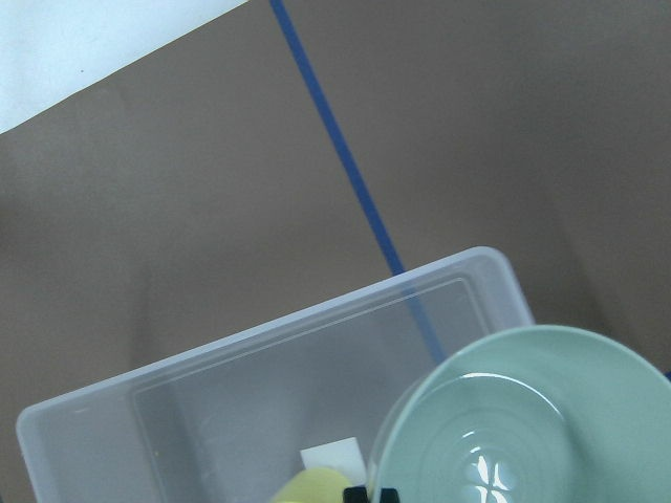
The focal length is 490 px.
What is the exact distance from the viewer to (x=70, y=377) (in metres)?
0.410

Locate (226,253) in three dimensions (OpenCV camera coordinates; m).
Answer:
(-0.087, -0.001, 0.392)

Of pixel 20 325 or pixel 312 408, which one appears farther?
pixel 20 325

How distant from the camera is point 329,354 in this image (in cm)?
37.2

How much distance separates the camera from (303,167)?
0.384 meters

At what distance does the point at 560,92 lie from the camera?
0.354m

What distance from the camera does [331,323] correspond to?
373 millimetres

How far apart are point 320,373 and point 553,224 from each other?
20.3cm

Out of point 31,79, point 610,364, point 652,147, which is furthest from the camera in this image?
point 31,79

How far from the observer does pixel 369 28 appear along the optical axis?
380mm

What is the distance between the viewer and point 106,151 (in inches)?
16.31

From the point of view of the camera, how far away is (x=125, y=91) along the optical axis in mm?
414

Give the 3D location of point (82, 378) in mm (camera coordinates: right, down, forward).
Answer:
(-213, 104, 408)

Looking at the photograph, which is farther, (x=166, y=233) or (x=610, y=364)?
(x=166, y=233)

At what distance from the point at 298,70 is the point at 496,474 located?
0.315m

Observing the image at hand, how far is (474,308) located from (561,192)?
10.4 cm

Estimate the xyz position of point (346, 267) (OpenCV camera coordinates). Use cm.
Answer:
(0.8, 1.0, 37.5)

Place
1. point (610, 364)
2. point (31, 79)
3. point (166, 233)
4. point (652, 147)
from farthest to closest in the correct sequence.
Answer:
point (31, 79), point (166, 233), point (652, 147), point (610, 364)

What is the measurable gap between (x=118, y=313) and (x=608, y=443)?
0.358m

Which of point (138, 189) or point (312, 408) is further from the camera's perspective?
point (138, 189)

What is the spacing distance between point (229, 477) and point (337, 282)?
175 mm

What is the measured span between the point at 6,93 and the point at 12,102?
11 mm

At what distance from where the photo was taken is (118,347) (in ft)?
1.324
